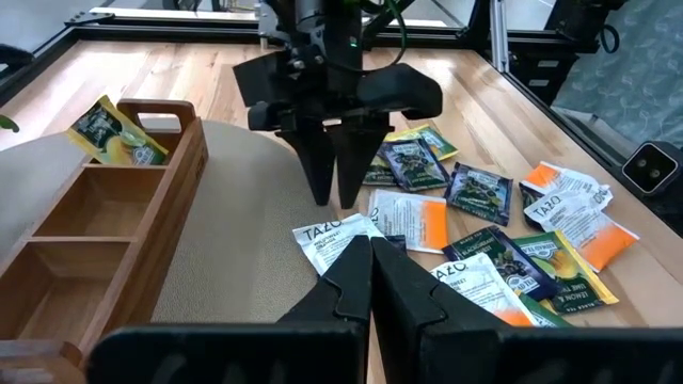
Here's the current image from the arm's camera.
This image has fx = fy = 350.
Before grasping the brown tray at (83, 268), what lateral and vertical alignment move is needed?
18.9 centimeters to the left and 7.1 centimeters down.

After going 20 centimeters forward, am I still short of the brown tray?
No.

